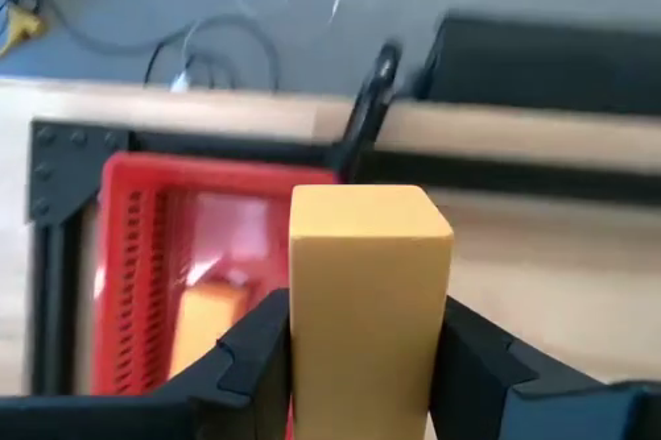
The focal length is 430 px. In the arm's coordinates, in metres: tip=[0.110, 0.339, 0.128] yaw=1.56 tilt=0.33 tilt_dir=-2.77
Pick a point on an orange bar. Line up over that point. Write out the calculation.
Orange bar: at (367, 311)
Where the gripper would land: (353, 310)
Error right in the picture: about 0.004 m
Error up in the picture: about 0.006 m
Picture right, in the arm's axes = (cos(yaw), sin(yaw)) = (cos(1.56), sin(1.56)) = (0.011, 1.000)
Picture up, in the arm's axes = (-sin(yaw), cos(yaw)) = (-1.000, 0.011)
Move = error right * picture right + error up * picture up = 0.004 * (0.011, 1.000) + 0.006 * (-1.000, 0.011) = (-0.006, 0.004) m
Target = tip + move = (0.110, 0.339) + (-0.006, 0.004) = (0.104, 0.343) m
Length of the move = sqrt((-0.006)^2 + 0.004^2) = 0.007 m
Lined up to begin with (within 0.02 m)? 0.007 < 0.02, so yes
